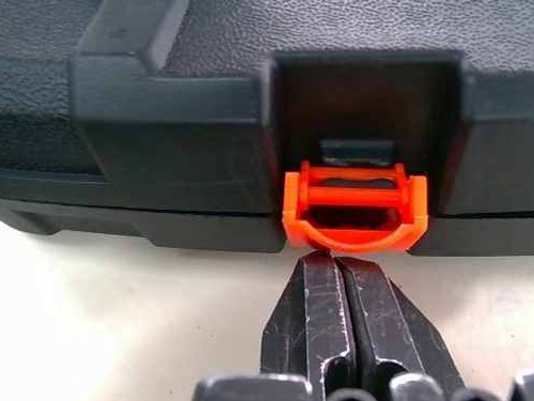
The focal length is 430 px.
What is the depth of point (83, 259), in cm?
13.0
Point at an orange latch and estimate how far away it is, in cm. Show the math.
Location: (325, 198)
Opposite edges: (284, 205), (426, 209)
Apparent size = √((426 − 284)² + (209 − 205)²) = 142 px
Physical size ≈ 2.8 cm
Distance = focal length × physical size ÷ apparent size = 430 × 2.8 ÷ 142 = 8.5 cm
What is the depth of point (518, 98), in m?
0.067
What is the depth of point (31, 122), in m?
0.076
